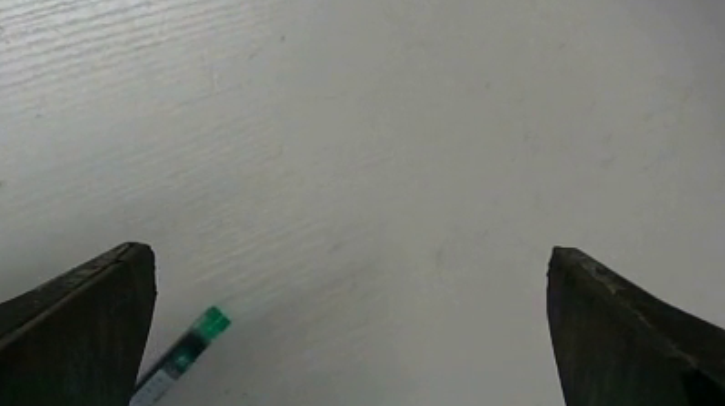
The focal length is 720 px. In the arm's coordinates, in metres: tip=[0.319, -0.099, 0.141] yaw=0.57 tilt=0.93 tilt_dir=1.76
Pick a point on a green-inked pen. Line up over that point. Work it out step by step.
Green-inked pen: at (214, 321)
Spot straight below the gripper: (207, 213)
Error right in the picture: about 0.002 m
Error up in the picture: about -0.040 m
Picture right, in the arm's axes = (cos(yaw), sin(yaw)) = (cos(0.57), sin(0.57)) = (0.842, 0.540)
Picture up, in the arm's axes = (-sin(yaw), cos(yaw)) = (-0.540, 0.842)
Move = error right * picture right + error up * picture up = 0.002 * (0.842, 0.540) + (-0.040) * (-0.540, 0.842) = (0.023, -0.033) m
Goal = tip + move = (0.319, -0.099) + (0.023, -0.033) = (0.342, -0.132) m
Length of the move = sqrt(0.023^2 + (-0.033)^2) = 0.040 m
Lined up before the move (within 0.02 m)? 0.040 >= 0.02, so no
